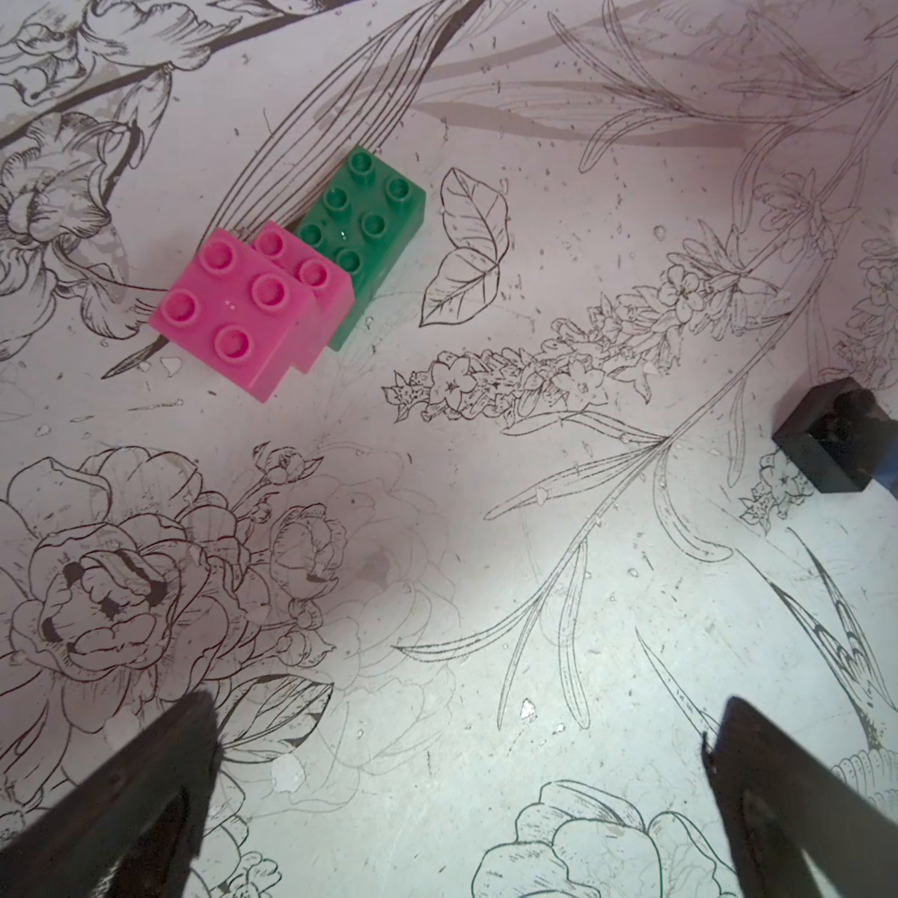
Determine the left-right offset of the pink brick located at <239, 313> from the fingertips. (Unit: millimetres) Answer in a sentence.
Taken left-right from the claw, the pink brick located at <239, 313> is located 62 millimetres to the left.

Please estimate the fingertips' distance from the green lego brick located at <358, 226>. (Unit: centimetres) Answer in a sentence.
Distance from the claw tips to the green lego brick located at <358, 226> is estimated at 16 centimetres.

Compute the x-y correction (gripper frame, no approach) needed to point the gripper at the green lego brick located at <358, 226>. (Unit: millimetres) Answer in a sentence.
Aligning the claw with the green lego brick located at <358, 226> in gripper coordinates takes 40 millimetres to the left and 70 millimetres up.

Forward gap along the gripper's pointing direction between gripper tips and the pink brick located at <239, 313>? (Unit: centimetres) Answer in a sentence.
Looking down the gripper's axis, the fingertips are behind the pink brick located at <239, 313> by 7 centimetres.

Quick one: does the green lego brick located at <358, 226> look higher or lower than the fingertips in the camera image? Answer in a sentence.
The green lego brick located at <358, 226> is higher in the camera image.

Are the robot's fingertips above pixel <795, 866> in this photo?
Yes.

